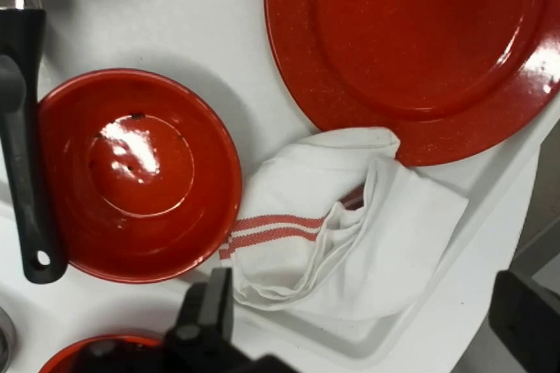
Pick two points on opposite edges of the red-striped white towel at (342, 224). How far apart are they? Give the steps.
True span ≈ 17.7 cm
Edges: (300, 315), (387, 129)
Span in pixels = √((387 - 300)² + (315 - 129)²) = 205 px
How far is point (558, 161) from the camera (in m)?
1.386
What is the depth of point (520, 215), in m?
0.445
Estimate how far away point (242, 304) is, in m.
0.437
